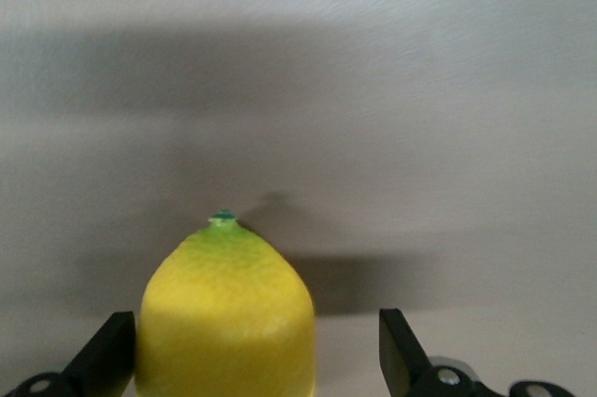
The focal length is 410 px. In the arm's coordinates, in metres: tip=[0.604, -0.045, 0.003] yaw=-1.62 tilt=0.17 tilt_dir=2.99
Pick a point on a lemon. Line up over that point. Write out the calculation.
Lemon: at (226, 317)
Spot straight below the gripper: (258, 309)
Offset right in the picture: about -0.005 m
Offset up in the picture: about 0.030 m
Picture right, in the arm's axes = (cos(yaw), sin(yaw)) = (cos(-1.62), sin(-1.62)) = (-0.049, -0.999)
Picture up, in the arm's axes = (-sin(yaw), cos(yaw)) = (0.999, -0.049)
Move = offset right * picture right + offset up * picture up = -0.005 * (-0.049, -0.999) + 0.030 * (0.999, -0.049) = (0.030, 0.004) m
Goal = tip + move = (0.604, -0.045) + (0.030, 0.004) = (0.634, -0.041) m
Distance to move = sqrt(0.030^2 + 0.004^2) = 0.030 m
Lined up already (within 0.02 m)? 0.030 >= 0.02, so no
